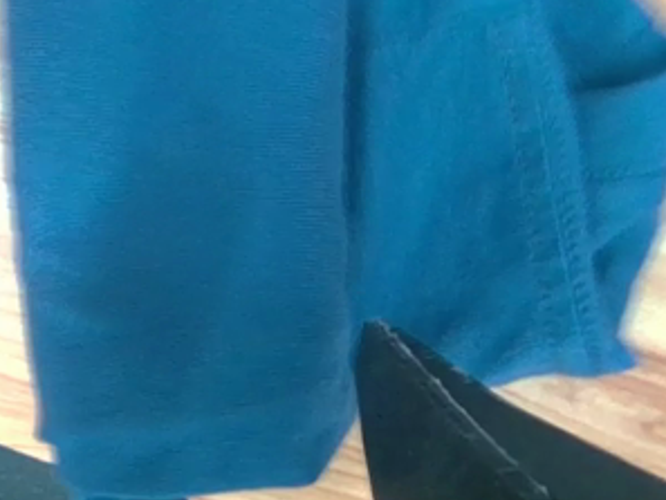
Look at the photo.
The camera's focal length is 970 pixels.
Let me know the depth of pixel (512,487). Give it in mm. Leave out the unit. 89
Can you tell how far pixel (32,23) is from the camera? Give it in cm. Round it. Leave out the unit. 17
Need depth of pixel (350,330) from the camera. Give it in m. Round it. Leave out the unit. 0.19
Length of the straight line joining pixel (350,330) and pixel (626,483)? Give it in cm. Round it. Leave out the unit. 10
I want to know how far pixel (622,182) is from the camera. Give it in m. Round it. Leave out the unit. 0.21
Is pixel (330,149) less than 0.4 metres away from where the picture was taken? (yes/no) Yes
